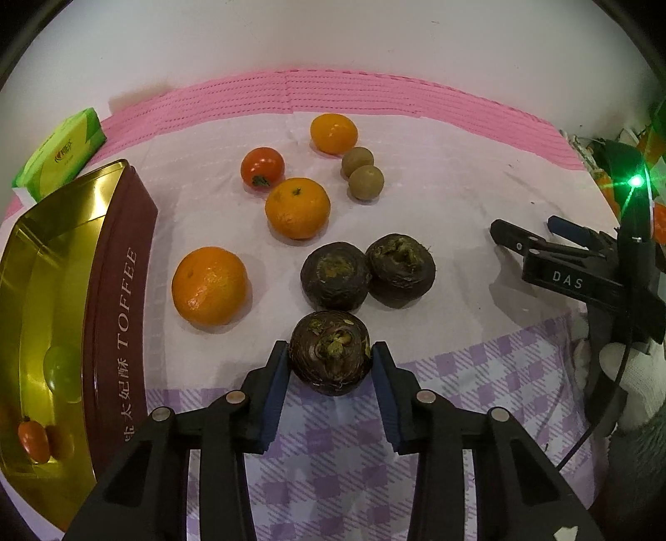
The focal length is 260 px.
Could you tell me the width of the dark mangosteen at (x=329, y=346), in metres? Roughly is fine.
0.04 metres
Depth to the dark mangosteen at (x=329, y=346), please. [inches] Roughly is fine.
4 inches
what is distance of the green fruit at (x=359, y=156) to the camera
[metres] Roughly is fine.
0.17 metres
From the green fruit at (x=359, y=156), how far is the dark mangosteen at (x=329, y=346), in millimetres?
133 millimetres
